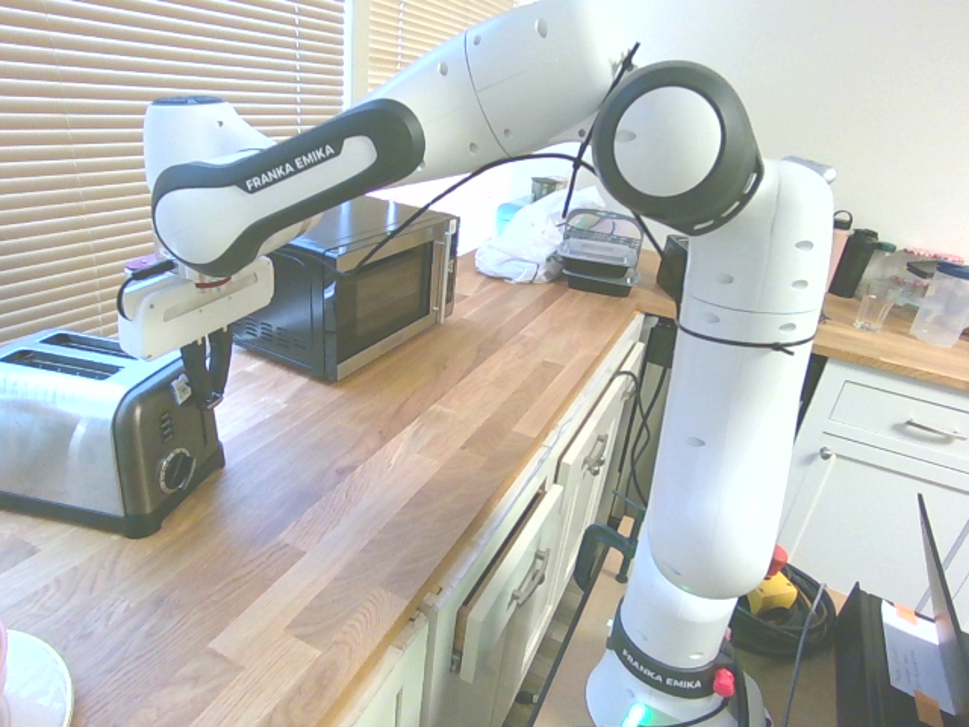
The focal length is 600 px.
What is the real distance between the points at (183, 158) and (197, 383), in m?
0.28
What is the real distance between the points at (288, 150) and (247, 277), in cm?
29.9
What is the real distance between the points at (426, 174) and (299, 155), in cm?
10.1
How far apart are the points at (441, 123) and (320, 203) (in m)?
0.12
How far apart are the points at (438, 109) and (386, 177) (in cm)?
6.6
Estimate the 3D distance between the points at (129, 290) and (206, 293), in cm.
9.0
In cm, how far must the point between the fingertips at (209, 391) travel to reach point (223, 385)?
1.8
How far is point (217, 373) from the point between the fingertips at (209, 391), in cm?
2.6
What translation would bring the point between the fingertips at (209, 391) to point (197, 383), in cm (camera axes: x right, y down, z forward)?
0.0, -1.1, -3.2
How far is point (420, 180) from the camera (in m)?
0.50
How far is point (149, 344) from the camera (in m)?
0.62
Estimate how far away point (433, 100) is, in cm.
46.5
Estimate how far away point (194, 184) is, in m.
0.49
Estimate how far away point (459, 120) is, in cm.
47.0
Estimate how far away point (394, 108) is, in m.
0.46
